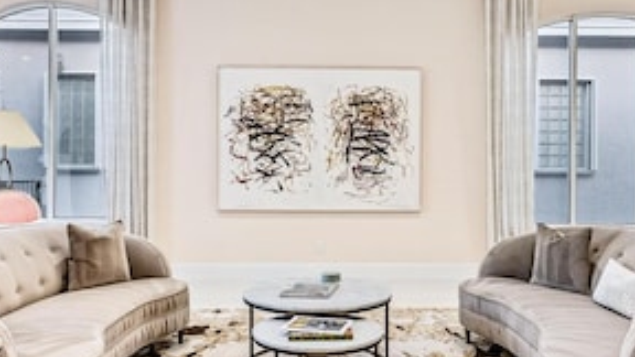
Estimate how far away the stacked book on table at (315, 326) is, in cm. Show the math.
Edges: (285, 328), (352, 327)
Physical span ~ 32.3 cm
Span in pixels = sqrt((352 - 285)**2 + (328 - 327)**2) = 67 px
Focal length ~ 630 px
Depth = focal length * physical span / span in pixels = 630 * 32.3 / 67 = 303.7 cm
